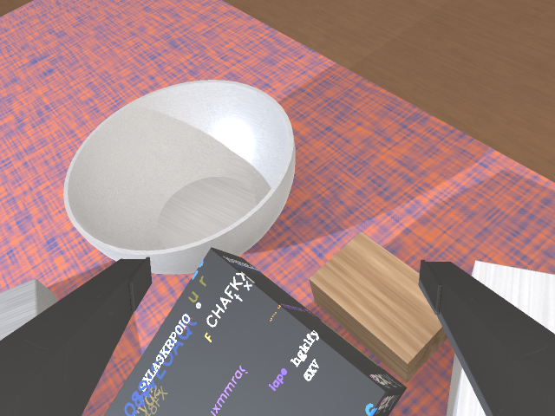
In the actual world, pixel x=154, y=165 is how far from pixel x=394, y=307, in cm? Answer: 14
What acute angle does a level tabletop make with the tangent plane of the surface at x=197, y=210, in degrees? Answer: 0
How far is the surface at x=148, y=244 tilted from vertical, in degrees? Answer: 48
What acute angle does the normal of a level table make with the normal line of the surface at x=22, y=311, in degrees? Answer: 0
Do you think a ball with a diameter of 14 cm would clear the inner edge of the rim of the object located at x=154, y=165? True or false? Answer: False
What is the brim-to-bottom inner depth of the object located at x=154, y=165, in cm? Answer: 4
